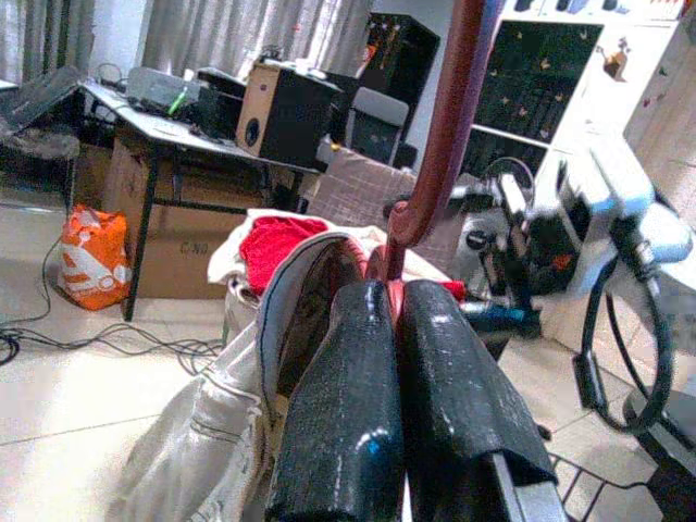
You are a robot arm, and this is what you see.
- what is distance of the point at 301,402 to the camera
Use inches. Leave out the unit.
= 2.5
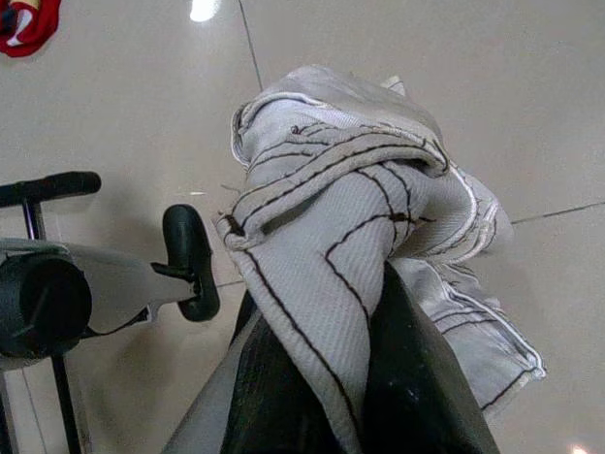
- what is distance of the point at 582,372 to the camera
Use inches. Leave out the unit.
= 22.6
